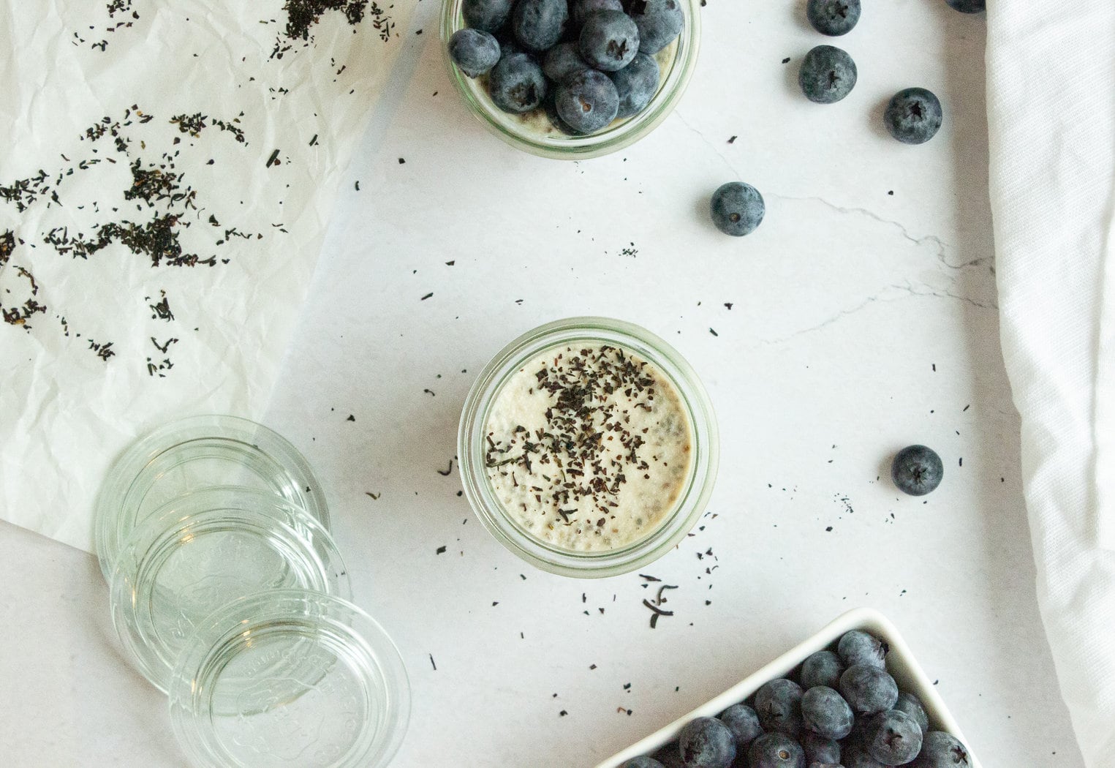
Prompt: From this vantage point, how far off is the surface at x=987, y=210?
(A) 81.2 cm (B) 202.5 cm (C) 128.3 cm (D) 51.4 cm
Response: D

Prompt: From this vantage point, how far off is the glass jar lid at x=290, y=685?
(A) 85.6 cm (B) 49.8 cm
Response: B

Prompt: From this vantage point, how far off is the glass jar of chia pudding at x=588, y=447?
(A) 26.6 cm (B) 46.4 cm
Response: B

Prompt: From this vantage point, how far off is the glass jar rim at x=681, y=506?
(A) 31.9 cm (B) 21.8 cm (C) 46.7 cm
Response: C

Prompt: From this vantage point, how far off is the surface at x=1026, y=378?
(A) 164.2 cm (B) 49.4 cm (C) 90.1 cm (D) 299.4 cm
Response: B

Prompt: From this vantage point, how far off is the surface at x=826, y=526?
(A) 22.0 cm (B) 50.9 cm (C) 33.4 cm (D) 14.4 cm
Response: B

